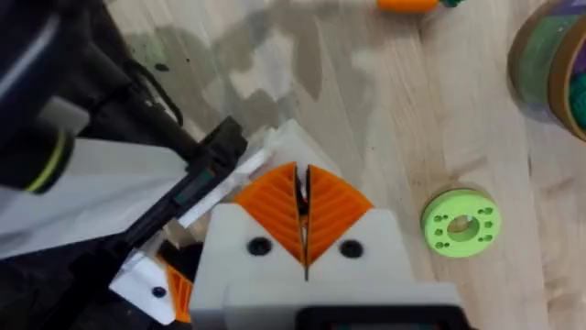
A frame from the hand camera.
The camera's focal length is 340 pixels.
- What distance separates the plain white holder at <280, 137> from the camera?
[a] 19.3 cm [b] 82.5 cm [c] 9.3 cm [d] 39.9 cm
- [a]
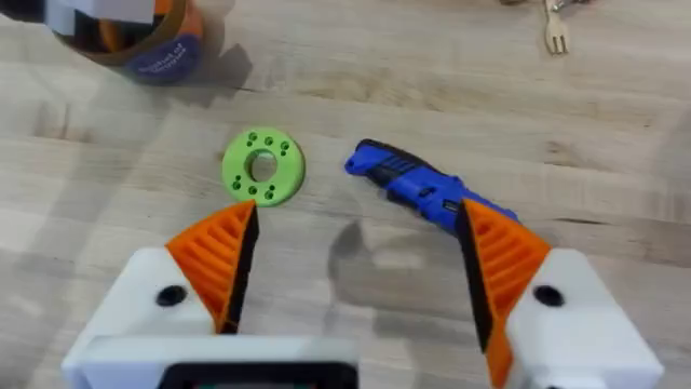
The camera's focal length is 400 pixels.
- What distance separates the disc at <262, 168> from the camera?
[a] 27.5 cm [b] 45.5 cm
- [b]
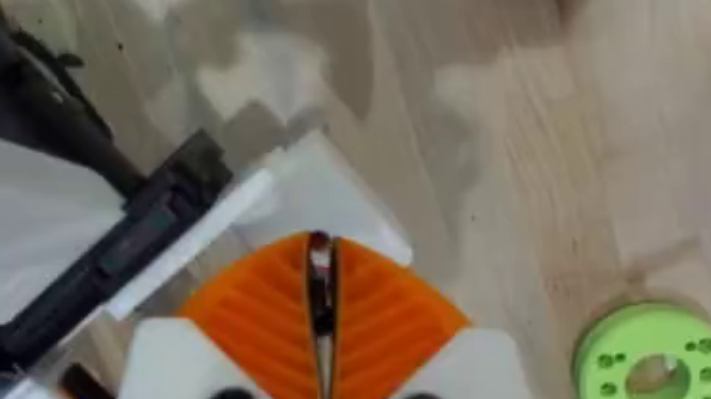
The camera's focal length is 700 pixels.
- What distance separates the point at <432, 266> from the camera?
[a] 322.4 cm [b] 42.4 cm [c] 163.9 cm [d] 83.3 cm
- [b]
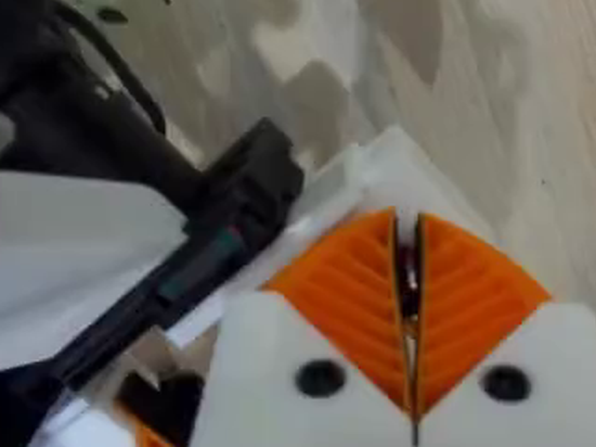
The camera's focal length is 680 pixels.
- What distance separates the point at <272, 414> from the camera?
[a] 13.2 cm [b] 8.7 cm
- [a]
